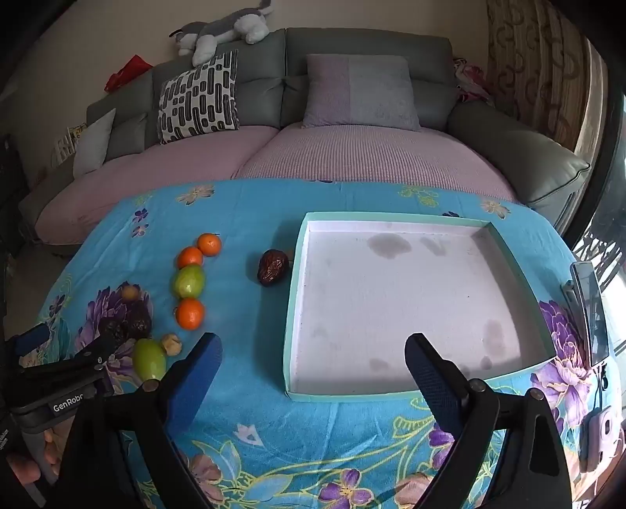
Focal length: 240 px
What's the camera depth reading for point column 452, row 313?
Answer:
It's about 0.230 m away.
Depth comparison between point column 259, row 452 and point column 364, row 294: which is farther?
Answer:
Point column 364, row 294 is more distant.
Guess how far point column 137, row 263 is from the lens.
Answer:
That's 0.314 m.
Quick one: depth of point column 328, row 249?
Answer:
0.307 m from the camera.
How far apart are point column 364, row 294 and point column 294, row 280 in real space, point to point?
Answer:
Somewhere around 0.079 m.
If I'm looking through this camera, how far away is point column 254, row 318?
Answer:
0.245 m, roughly.
